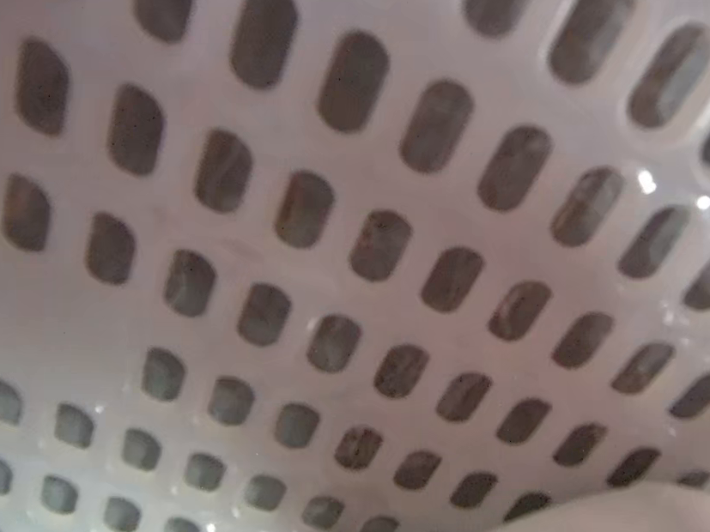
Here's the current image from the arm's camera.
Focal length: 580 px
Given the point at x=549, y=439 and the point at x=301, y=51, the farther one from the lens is the point at x=549, y=439.
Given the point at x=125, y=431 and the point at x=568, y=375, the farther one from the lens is the point at x=125, y=431.
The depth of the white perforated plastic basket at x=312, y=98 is 7cm.
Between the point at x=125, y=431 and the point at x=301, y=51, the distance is 6cm.
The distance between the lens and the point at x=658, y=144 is 6cm.
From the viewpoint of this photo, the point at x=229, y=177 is 7cm away.
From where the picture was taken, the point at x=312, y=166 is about 7cm away.
